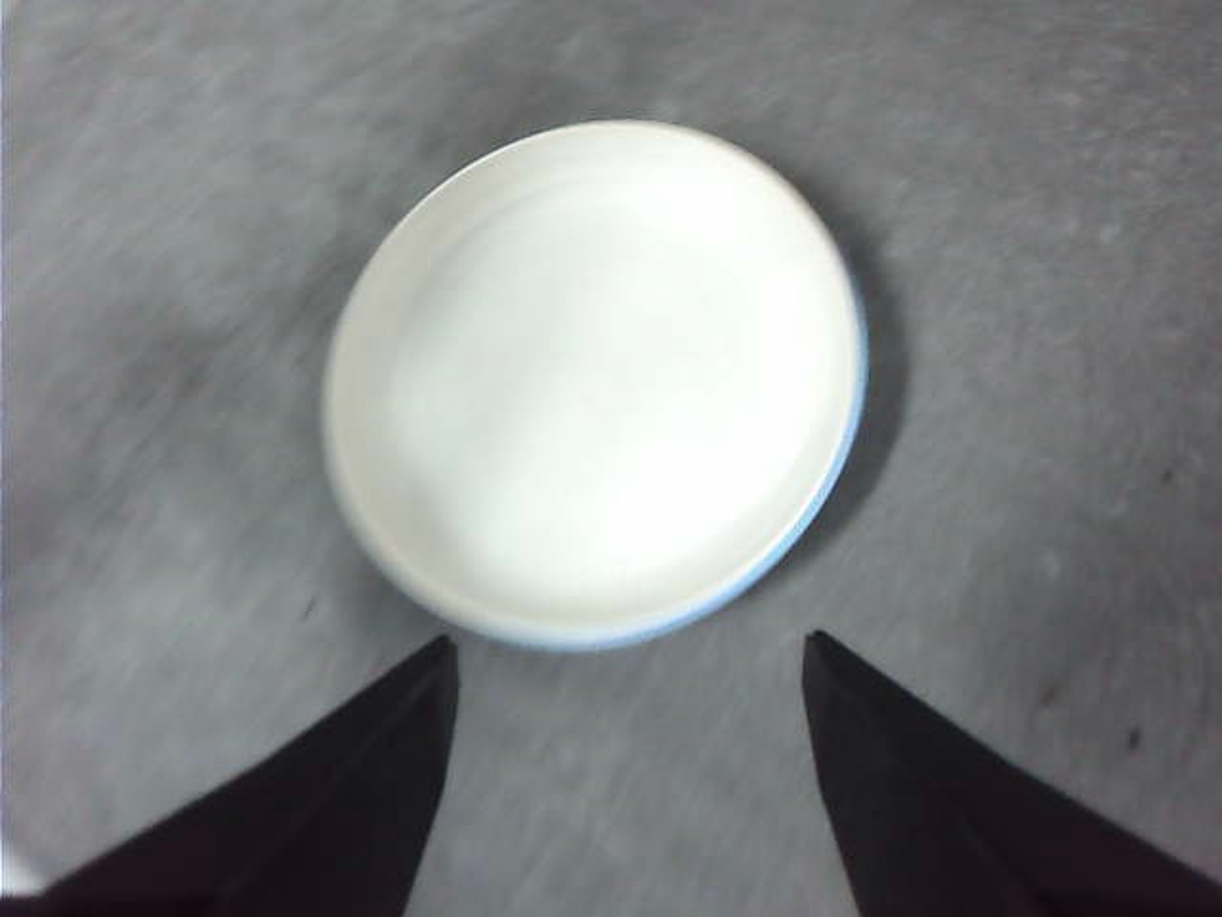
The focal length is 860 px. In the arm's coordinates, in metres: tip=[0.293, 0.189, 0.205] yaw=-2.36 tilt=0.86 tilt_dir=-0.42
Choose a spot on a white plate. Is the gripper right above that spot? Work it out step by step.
White plate: at (596, 373)
Where the gripper would land: (843, 759)
Offset right in the picture ≈ -0.080 m
Offset up in the picture ≈ 0.145 m
Picture right, in the arm's axes = (cos(yaw), sin(yaw)) = (cos(-2.36), sin(-2.36)) = (-0.710, -0.704)
Picture up, in the arm's axes = (-sin(yaw), cos(yaw)) = (0.704, -0.710)
Move = offset right * picture right + offset up * picture up = -0.080 * (-0.710, -0.704) + 0.145 * (0.704, -0.710) = (0.159, -0.047) m
New position = tip + move = (0.293, 0.189) + (0.159, -0.047) = (0.452, 0.142) m
Distance to move = sqrt(0.159^2 + (-0.047)^2) = 0.166 m
Lined up (within 0.02 m)? 0.166 >= 0.02, so no
